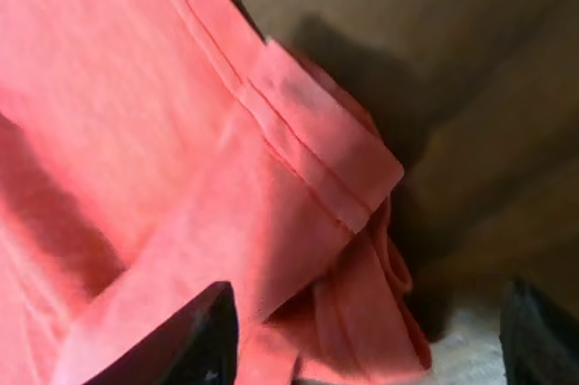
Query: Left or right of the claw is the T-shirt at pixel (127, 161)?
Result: Should be left.
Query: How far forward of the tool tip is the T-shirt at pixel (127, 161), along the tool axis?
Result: Still 82 millimeters.
